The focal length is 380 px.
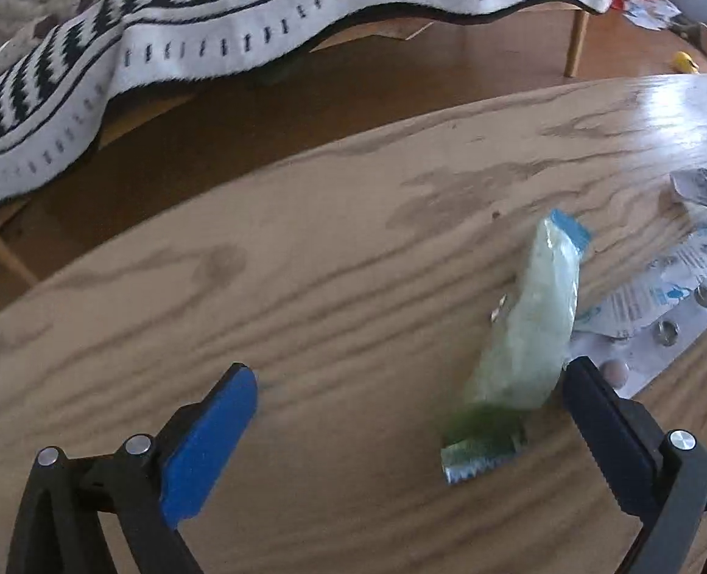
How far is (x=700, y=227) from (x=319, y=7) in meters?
0.575

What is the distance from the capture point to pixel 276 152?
0.852 meters

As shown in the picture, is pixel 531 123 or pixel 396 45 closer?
pixel 531 123

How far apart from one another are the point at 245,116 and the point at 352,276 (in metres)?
0.988

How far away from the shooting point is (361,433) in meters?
0.112

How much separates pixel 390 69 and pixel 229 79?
0.657m

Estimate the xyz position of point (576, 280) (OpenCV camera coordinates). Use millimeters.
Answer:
(71, -1, 105)

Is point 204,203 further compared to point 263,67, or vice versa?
point 263,67

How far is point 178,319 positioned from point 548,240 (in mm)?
141

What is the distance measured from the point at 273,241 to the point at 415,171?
6.7cm

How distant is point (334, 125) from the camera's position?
87.0cm

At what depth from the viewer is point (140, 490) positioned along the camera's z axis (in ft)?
0.188

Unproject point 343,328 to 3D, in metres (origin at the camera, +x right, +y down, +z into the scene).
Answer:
(-0.004, 0.014, 0.129)

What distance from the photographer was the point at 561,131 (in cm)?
15.9

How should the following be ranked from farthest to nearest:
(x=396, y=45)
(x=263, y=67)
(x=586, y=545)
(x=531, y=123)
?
(x=396, y=45) → (x=263, y=67) → (x=531, y=123) → (x=586, y=545)

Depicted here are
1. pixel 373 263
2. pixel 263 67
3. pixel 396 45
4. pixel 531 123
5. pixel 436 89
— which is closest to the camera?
pixel 373 263

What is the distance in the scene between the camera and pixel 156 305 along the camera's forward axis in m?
0.144

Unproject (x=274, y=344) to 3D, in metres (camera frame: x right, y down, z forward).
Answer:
(-0.028, 0.020, 0.130)

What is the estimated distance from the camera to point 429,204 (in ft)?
0.484

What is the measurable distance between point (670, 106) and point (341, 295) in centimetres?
25.2

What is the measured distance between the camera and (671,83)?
0.177 metres

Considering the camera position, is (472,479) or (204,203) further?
(204,203)

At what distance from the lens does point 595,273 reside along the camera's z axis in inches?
4.85
